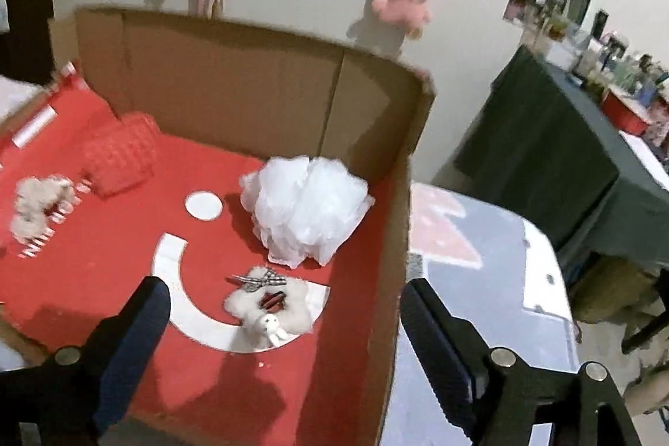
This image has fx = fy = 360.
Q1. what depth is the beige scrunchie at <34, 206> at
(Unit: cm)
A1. I'd estimate 24.7 centimeters.

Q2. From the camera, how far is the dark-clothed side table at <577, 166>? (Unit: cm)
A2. About 57.3 centimeters.

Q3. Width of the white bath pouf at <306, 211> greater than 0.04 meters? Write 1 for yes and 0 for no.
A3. 1

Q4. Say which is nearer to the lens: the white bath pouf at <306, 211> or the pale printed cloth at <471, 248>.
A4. The nearer one is the white bath pouf.

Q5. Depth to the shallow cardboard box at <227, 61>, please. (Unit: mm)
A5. It's 301 millimeters away.

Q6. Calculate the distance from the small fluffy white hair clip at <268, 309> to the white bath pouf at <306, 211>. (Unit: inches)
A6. Roughly 2.9 inches.

